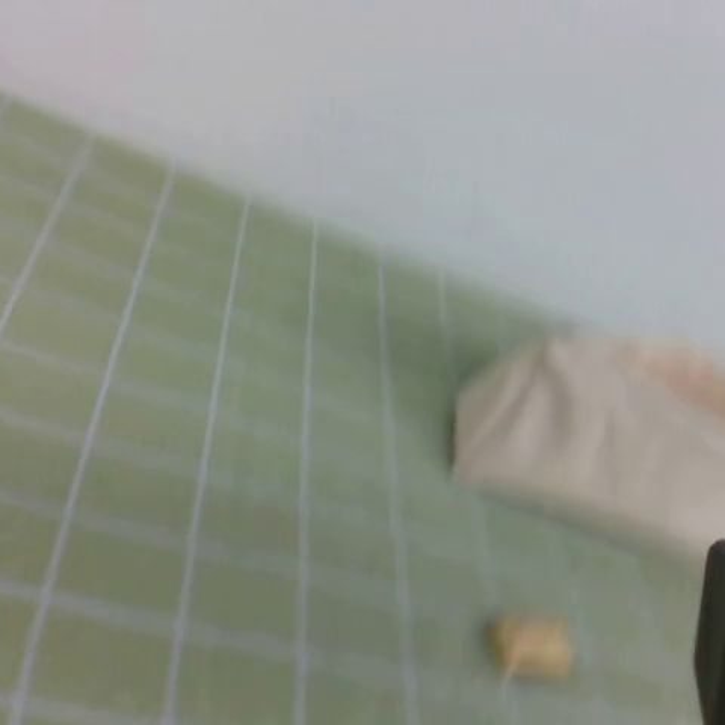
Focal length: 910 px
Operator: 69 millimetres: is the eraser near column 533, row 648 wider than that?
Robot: No.
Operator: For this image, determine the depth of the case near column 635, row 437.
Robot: 44.7 centimetres.
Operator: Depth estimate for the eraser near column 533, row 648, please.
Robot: 40.2 centimetres.
